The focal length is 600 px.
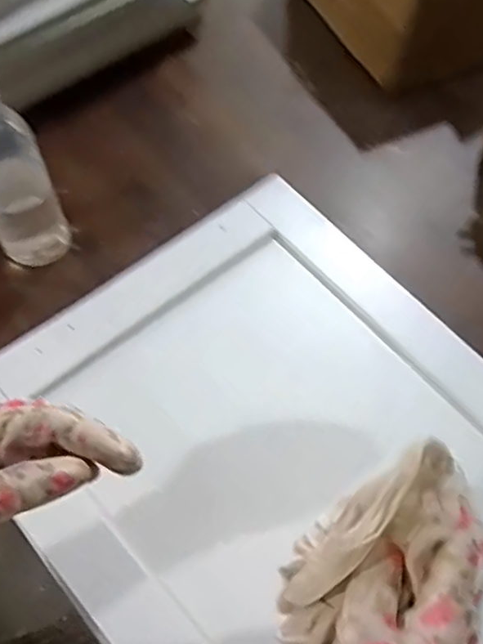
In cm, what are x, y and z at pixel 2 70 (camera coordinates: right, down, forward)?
(-22.6, -23.5, 62.2)

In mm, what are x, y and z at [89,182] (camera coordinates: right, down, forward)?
(-150, -135, 634)

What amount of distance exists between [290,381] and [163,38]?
1.543 feet

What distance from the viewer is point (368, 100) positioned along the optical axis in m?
0.733

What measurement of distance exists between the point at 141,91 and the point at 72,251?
202 mm

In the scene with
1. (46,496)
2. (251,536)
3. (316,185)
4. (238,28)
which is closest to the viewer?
(46,496)

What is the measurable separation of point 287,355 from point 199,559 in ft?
0.605

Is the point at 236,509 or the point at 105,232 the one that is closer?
the point at 236,509

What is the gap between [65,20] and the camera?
644mm

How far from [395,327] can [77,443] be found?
0.320m

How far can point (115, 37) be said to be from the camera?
27.28 inches

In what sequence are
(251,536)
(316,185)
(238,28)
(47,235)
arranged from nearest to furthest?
(251,536), (47,235), (316,185), (238,28)

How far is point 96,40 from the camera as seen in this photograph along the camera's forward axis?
0.680 metres

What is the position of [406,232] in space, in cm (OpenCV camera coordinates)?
(16.9, -8.7, 61.9)

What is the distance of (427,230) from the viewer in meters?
0.618

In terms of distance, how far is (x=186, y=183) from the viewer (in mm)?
650

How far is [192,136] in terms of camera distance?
0.669m

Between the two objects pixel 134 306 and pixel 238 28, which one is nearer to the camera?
pixel 134 306

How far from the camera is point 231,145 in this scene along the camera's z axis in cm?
66.8

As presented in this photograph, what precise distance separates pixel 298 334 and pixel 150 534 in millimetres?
206

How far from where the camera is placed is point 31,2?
2.077 feet

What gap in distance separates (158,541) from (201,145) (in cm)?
42.1

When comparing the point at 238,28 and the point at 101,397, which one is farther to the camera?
the point at 238,28
